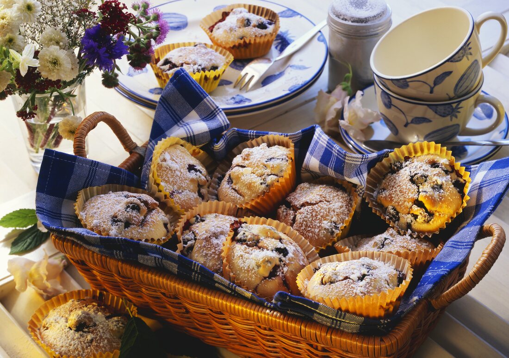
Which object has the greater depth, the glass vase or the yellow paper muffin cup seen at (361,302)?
The glass vase is the more distant one.

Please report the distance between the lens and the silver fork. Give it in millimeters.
Its depth is about 785 mm.

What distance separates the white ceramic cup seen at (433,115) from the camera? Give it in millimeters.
Roughly 631 mm from the viewpoint.

